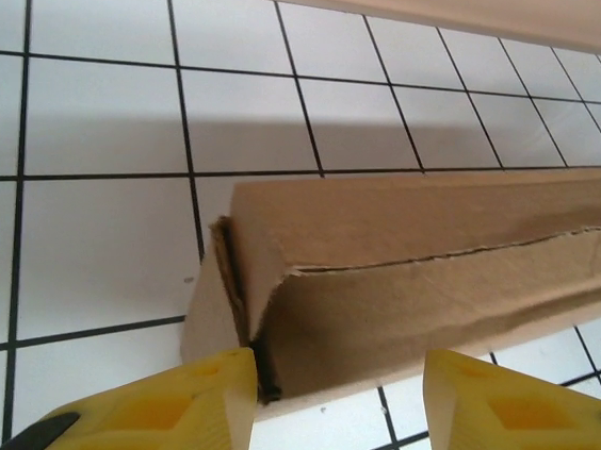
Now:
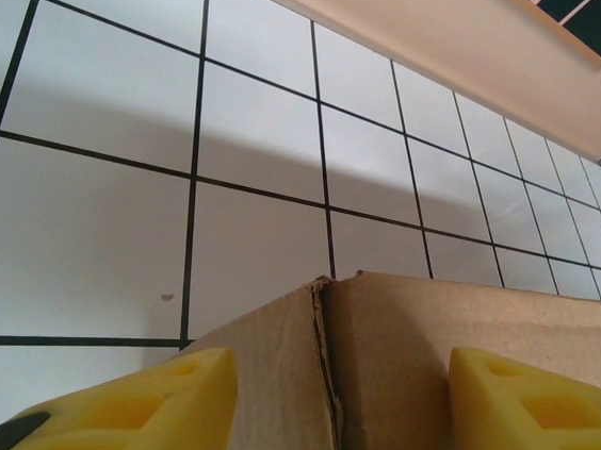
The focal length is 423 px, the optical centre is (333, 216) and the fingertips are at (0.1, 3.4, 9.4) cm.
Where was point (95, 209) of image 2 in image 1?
[112, 221]
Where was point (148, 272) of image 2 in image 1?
[168, 263]
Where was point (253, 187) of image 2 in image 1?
[248, 170]
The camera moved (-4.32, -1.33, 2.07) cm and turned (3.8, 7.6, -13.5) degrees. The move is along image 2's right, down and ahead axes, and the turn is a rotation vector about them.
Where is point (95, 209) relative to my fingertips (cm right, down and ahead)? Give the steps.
In image 1: (112, 221)
Lens distortion: small
Corrected for the turn = (112, 221) rotated by (-3.8, -7.6, 13.5) degrees = (38, 187)
Parallax in x = 38 - 95 = -57 px
Pixels from centre = 38 - 333 = -295 px
Depth = (focal length × move right - pixels from centre × move ahead) / parallax = (423 × (-4.32) - (-295) × 2.07) / (-57) = (-1827.36 - (-610.65)) / (-57) = -1216.71 / (-57) = 21.3 cm
Right of the camera ≈ -12.1 cm
Down from the camera ≈ -0.4 cm
From the fingertips = (right, down, depth) - fingertips = (-12.1, -0.4, 21.3) - (0.1, 3.4, 9.4) = (-12.2, -3.8, 11.9) cm
Between the fingers? no
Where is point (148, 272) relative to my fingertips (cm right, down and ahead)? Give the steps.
In image 1: (168, 263)
Lens distortion: small
Corrected for the turn = (168, 263) rotated by (-3.8, -7.6, 13.5) degrees = (88, 246)
Parallax in x = 88 - 148 = -60 px
Pixels from centre = 88 - 333 = -245 px
Depth = (focal length × move right - pixels from centre × move ahead) / parallax = (423 × (-4.32) - (-245) × 2.07) / (-60) = (-1827.36 - (-507.15)) / (-60) = -1320.21 / (-60) = 22.0 cm
Right of the camera = (x - centre x) × depth / focal length = (148 - 333) × 22.0 / 423 = -9.6 cm
Down from the camera = (y - centre y) × depth / focal length = (272 - 216) × 22.0 / 423 = 2.9 cm
From the fingertips = (right, down, depth) - fingertips = (-9.6, 2.9, 22.0) - (0.1, 3.4, 9.4) = (-9.7, -0.5, 12.6) cm
Between the fingers? no
